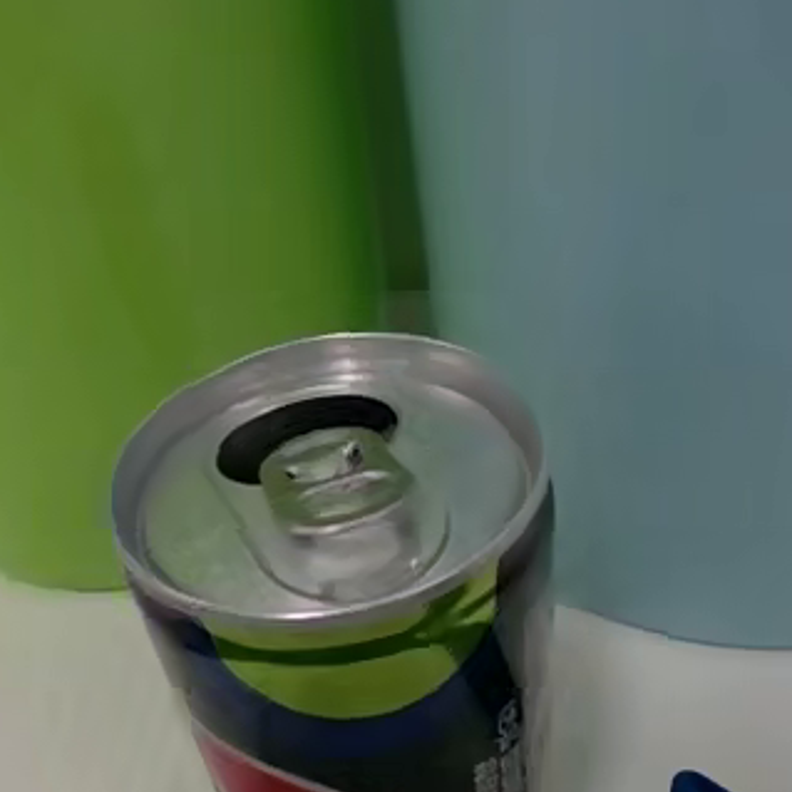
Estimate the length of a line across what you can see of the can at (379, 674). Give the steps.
True size ≈ 4.5 cm
Edge pixels: (203, 748), (549, 604)
Apparent size = √((549 - 203)² + (748 - 604)²) = 375 px
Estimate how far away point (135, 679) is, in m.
0.235
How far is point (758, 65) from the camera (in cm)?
13.5
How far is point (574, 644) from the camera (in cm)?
21.9
